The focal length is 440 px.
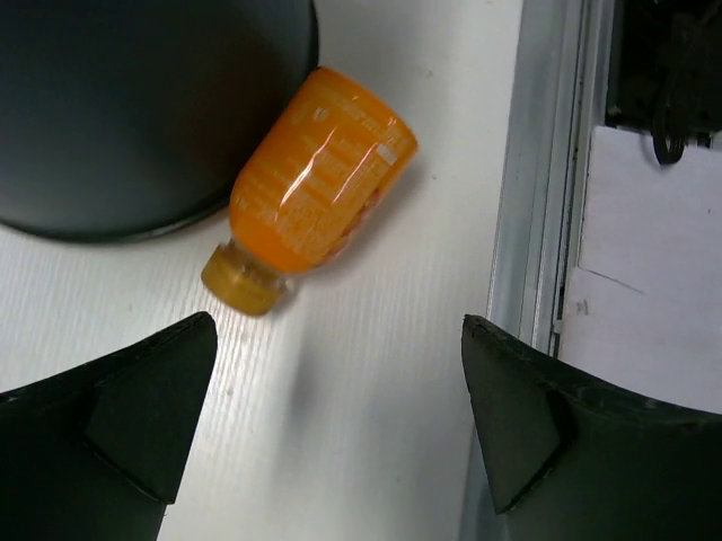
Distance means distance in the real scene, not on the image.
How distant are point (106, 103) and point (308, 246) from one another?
0.093 metres

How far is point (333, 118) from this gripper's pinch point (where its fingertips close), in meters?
0.088

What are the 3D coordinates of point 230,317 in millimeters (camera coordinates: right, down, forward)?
(-66, 23, 241)

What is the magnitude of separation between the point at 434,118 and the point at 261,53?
0.402 feet

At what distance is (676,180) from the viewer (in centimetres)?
26.0

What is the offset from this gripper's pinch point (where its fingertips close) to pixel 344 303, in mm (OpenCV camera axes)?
(1, -1, 95)

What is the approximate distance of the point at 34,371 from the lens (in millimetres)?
232

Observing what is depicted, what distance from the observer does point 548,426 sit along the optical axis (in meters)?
0.082

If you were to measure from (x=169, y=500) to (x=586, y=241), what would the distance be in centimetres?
24.1

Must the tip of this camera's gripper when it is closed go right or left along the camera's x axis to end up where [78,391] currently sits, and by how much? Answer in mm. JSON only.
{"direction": "left", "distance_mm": 45}

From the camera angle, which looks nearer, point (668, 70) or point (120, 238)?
point (120, 238)

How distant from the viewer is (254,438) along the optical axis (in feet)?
0.763

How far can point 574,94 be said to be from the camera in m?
0.266

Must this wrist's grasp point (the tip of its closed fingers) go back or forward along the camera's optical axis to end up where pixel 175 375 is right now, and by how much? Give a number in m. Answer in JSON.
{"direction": "back", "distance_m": 0.033}

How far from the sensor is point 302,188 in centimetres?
18.7

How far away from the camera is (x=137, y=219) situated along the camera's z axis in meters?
0.212

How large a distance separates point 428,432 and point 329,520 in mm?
68

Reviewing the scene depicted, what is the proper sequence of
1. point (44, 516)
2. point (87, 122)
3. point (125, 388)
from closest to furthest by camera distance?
point (44, 516) → point (125, 388) → point (87, 122)

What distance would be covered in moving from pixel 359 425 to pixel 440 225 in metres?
0.119

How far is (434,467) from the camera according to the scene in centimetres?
23.5

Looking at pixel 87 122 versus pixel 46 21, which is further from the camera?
pixel 87 122

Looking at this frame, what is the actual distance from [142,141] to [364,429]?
173mm

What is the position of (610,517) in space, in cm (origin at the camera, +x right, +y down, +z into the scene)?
(3.9, 3.7, 6.6)

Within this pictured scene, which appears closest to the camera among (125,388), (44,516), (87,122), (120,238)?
(44,516)

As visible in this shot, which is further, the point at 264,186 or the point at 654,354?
the point at 654,354

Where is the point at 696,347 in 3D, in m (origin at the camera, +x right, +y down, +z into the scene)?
(0.194, 0.041, 0.246)

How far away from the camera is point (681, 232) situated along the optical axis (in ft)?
0.839
